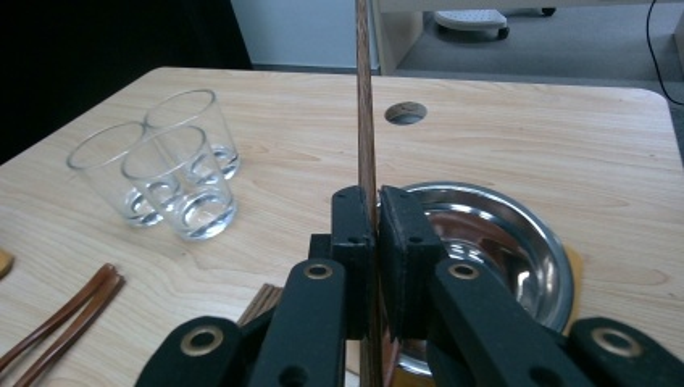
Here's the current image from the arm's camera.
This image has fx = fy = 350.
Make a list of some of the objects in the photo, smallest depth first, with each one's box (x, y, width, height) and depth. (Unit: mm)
1. stainless steel bowl: [398, 182, 176, 194], 245 mm
2. clear drinking glass: [121, 126, 115, 114], 276 mm
3. clear drinking glass: [66, 123, 95, 104], 335 mm
4. clear drinking glass: [144, 89, 96, 90], 370 mm

